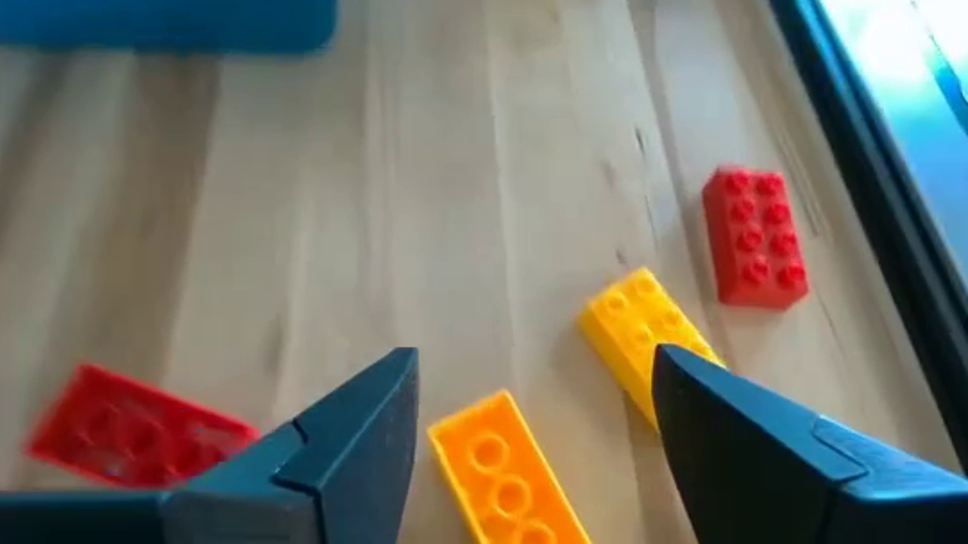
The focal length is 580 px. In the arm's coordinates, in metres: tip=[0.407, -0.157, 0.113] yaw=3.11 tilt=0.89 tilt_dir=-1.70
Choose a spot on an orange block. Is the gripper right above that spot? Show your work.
Orange block: pixel (510, 487)
Spot straight below the gripper: (482, 473)
Gap right in the image ≈ 0.010 m
Gap up in the image ≈ -0.005 m
Image right, in the arm's axes = (cos(yaw), sin(yaw)) = (cos(3.11), sin(3.11)) = (-1.000, 0.032)
Image up, in the arm's axes = (-sin(yaw), cos(yaw)) = (-0.032, -1.000)
Move = gap right × image right + gap up × image up = 0.010 × (-1.000, 0.032) + (-0.005) × (-0.032, -1.000) = (-0.010, 0.005) m
New position = tip + move = (0.407, -0.157) + (-0.010, 0.005) = (0.397, -0.152) m
Distance to move = √((-0.010)² + 0.005²) = 0.011 m
Lined up (within 0.02 m)? 0.011 < 0.02, so yes
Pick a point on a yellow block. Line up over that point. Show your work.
Yellow block: pixel (641, 339)
Spot straight below the gripper: (482, 473)
Gap right in the image ≈ 0.062 m
Gap up in the image ≈ 0.052 m
Image right, in the arm's axes = (cos(yaw), sin(yaw)) = (cos(3.11), sin(3.11)) = (-1.000, 0.032)
Image up, in the arm's axes = (-sin(yaw), cos(yaw)) = (-0.032, -1.000)
Move = gap right × image right + gap up × image up = 0.062 × (-1.000, 0.032) + 0.052 × (-0.032, -1.000) = (-0.064, -0.050) m
New position = tip + move = (0.407, -0.157) + (-0.064, -0.050) = (0.343, -0.207) m
Distance to move = √((-0.064)² + (-0.050)²) = 0.081 m
Lined up already (within 0.02 m)? 0.081 ≥ 0.02, so no
